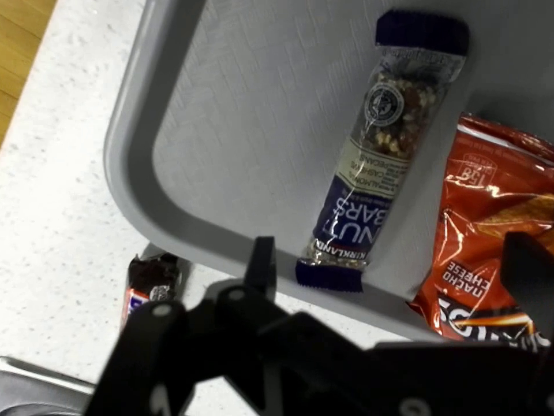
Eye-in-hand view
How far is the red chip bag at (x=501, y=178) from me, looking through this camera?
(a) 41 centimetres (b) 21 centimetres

b

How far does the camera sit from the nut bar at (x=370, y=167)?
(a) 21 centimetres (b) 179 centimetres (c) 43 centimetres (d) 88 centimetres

a

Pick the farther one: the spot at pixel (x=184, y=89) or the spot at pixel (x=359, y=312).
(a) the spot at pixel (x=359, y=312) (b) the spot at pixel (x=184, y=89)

a

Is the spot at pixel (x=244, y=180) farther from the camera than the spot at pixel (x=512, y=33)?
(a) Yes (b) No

a

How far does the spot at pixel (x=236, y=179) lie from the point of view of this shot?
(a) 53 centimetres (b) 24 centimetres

b

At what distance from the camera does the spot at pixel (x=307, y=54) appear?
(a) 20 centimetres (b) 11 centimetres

a

